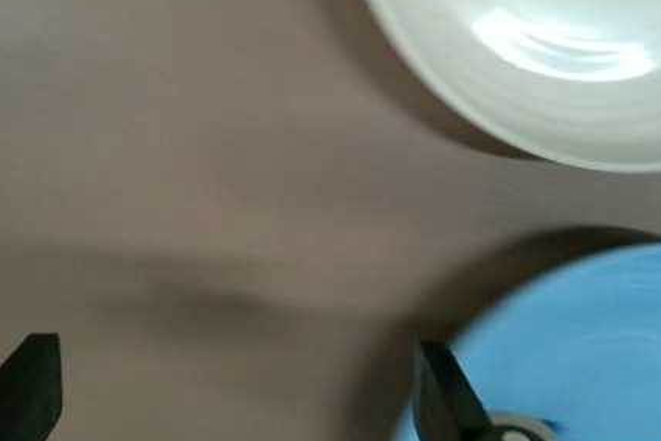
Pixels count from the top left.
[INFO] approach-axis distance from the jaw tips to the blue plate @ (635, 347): 6.1 cm
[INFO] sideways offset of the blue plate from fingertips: right: 14.6 cm
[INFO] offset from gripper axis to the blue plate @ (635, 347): right: 14.6 cm, down: 2.2 cm
